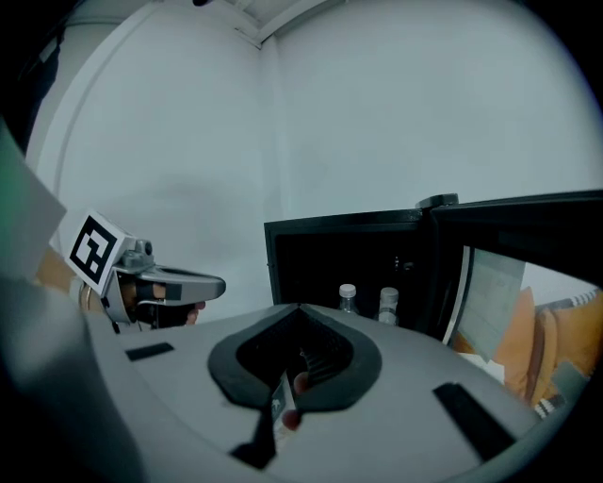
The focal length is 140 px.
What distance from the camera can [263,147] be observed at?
0.780 meters

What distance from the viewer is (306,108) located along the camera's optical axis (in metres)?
0.600

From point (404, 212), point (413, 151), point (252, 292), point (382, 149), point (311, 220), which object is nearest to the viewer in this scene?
point (404, 212)

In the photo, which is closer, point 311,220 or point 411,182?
point 311,220

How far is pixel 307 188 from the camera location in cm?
66.9

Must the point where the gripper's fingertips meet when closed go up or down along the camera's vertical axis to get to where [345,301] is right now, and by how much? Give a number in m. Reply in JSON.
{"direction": "down", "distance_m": 0.109}

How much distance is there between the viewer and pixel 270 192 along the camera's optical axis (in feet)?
2.525

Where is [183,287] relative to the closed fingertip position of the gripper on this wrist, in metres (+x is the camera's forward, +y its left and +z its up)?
(0.014, 0.117, 0.000)

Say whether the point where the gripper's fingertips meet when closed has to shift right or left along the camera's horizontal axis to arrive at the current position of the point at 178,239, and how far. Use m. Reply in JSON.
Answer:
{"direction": "left", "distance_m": 0.466}

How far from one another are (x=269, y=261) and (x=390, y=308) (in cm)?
31.2

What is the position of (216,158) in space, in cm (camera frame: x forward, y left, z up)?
(56.4, 40.0, 36.6)

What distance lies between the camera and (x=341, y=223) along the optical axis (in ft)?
0.819

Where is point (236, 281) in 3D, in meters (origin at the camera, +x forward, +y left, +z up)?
(0.637, 0.315, -0.217)

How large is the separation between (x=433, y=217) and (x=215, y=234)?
69.7 centimetres

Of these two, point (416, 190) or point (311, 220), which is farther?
point (416, 190)

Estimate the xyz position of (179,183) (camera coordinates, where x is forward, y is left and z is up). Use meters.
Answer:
(0.445, 0.484, 0.212)

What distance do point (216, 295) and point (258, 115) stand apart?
1.064m

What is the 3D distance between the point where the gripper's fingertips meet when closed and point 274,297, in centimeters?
30.0

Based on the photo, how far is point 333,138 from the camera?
55.8 cm

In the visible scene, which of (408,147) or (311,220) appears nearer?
(311,220)

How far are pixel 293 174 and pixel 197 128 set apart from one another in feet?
1.704

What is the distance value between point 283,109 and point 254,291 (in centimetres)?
105.6

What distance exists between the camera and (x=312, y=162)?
2.082 feet

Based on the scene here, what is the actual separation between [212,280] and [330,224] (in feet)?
0.687

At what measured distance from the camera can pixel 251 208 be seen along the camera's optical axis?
2.369 ft

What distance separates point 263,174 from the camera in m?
0.794

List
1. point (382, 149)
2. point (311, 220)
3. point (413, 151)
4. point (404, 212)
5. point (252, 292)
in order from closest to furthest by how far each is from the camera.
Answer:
point (404, 212) < point (311, 220) < point (413, 151) < point (382, 149) < point (252, 292)
